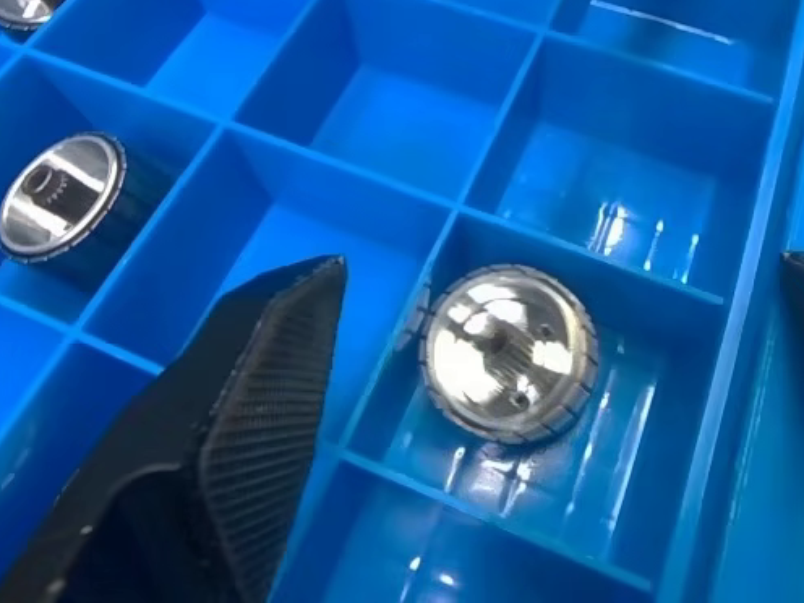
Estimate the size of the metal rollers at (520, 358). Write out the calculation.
Actual size ≈ 3.5 cm
Opposite edges: (429, 322), (593, 387)
Size in the image = √((593 - 429)² + (387 - 322)²) = 176 px
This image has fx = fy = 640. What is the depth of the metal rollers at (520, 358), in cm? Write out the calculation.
Depth = focal length × actual size / size in the image = 640 × 3.5 / 176 = 12.7 cm
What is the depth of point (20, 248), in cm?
13.0
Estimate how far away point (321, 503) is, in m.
0.104
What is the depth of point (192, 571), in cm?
6.0
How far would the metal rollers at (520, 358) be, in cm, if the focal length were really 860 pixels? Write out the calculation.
Depth = focal length × actual size / size in the image = 860 × 3.5 / 176 = 17.1 cm
